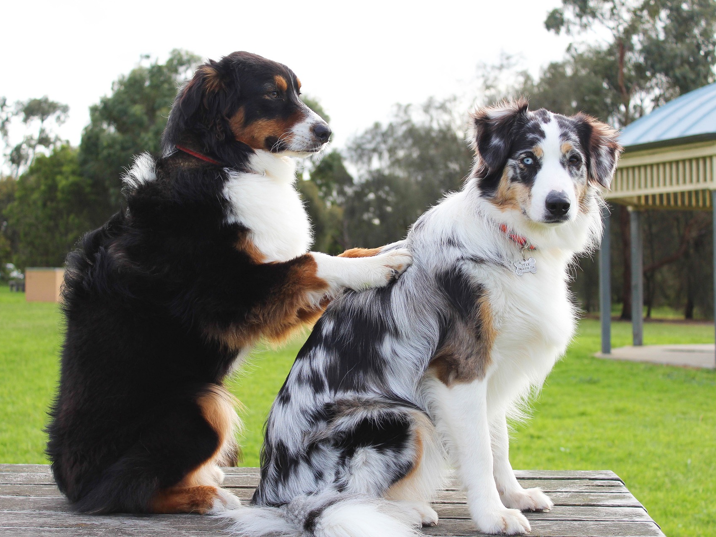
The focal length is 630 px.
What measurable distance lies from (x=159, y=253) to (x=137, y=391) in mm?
635

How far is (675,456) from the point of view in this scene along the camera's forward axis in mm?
6577

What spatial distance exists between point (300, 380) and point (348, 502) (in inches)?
21.8

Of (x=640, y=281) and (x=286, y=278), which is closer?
(x=286, y=278)

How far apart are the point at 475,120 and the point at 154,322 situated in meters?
1.78

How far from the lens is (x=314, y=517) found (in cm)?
247

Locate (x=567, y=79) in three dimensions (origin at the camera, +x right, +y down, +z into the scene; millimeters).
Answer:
(9021, -8147, 27254)

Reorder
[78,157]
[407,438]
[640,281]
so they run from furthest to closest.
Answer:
[78,157], [640,281], [407,438]

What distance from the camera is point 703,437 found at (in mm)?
7217

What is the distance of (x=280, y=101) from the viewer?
3325mm

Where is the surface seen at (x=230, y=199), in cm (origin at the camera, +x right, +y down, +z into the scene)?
(-61, -33, 300)

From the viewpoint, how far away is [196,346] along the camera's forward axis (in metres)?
2.94

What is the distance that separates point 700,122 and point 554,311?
10410 millimetres

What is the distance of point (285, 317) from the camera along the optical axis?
296cm

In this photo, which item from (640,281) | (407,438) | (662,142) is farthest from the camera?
(640,281)

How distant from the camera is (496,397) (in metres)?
2.83

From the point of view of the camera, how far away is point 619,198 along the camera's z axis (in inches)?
517

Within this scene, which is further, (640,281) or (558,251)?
(640,281)

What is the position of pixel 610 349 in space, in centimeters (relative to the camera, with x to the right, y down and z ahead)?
(532, 170, 1332)

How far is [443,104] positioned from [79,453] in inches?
1234

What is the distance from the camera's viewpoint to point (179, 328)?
9.48 feet

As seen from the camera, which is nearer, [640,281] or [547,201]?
[547,201]

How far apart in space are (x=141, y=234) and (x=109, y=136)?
2997cm
